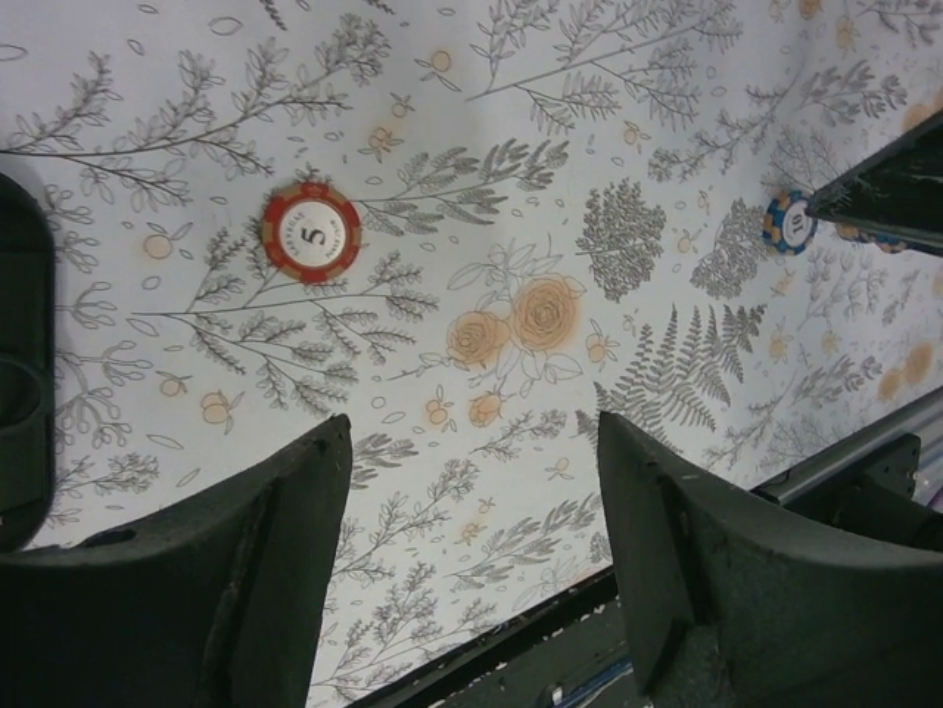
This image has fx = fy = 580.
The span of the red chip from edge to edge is 4 cm.
